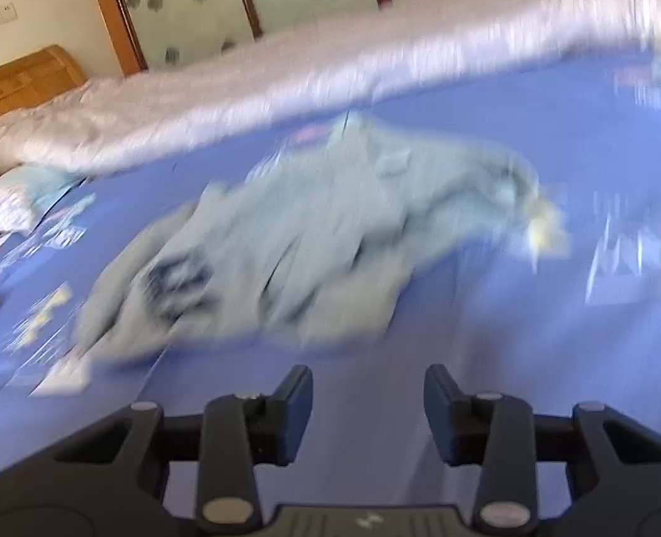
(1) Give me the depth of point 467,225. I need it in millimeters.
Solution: Point 467,225 sits about 357 millimeters away.
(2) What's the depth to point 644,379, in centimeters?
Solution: Estimated at 20.0 centimeters.
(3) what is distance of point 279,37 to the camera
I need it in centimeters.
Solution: It's about 137.1 centimeters away.
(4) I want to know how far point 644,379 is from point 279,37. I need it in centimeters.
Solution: Around 145.2 centimeters, point to point.
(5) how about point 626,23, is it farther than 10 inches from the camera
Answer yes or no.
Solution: Yes.
